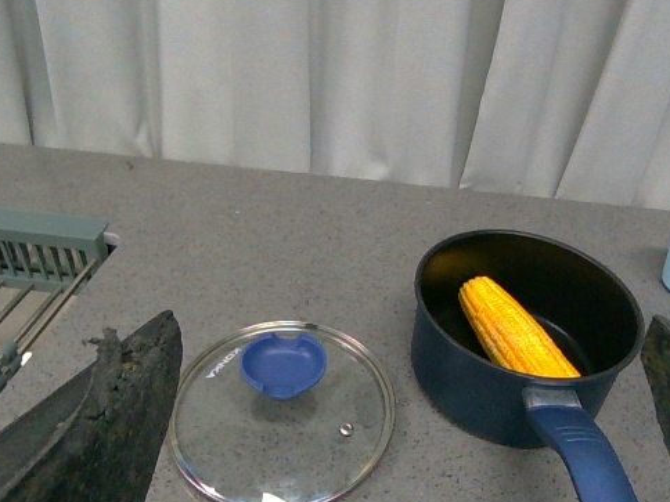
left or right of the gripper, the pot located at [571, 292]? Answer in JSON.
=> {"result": "right"}
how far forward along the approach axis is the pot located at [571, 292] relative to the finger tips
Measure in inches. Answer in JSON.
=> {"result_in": 12.2}
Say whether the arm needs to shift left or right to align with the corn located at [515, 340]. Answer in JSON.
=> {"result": "right"}
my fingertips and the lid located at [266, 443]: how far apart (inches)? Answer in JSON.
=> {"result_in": 13.0}
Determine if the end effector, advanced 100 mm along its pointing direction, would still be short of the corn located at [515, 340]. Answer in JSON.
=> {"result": true}
